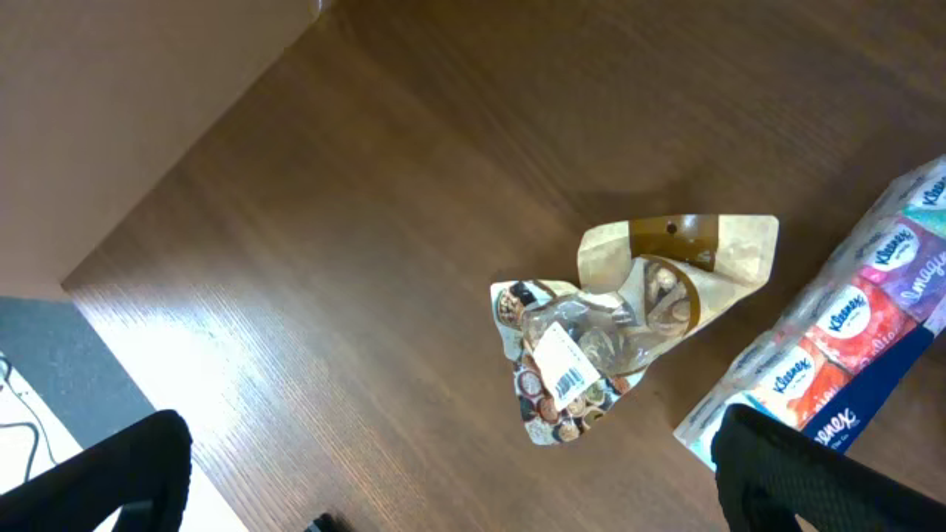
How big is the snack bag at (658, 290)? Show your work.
True size ≈ 20.5 cm
Edges: (514, 372), (777, 224)
Apparent size = √((777 − 514)² + (372 − 224)²) = 302 px
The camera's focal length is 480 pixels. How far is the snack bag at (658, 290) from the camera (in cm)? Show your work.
Distance from the camera = focal length × true size ÷ apparent size = 480 × 20.5 ÷ 302 = 32.6 cm
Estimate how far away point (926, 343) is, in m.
0.306
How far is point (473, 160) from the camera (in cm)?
43.9
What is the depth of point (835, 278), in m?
0.336
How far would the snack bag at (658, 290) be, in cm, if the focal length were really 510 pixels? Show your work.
Distance from the camera = focal length × true size ÷ apparent size = 510 × 20.5 ÷ 302 = 34.6 cm
